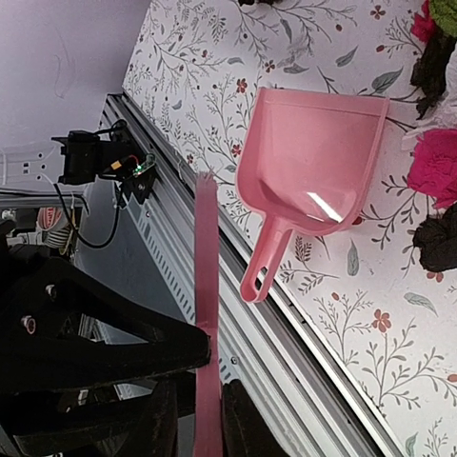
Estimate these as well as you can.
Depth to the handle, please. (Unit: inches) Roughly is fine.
11

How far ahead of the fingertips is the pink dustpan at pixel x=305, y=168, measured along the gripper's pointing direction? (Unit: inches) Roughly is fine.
9

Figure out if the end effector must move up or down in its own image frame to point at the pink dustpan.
up

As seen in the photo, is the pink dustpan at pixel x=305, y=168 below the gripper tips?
no

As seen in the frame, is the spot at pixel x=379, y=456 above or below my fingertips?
below

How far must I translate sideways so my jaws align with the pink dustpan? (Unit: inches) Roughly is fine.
right 4

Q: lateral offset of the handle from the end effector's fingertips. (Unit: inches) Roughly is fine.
right 3

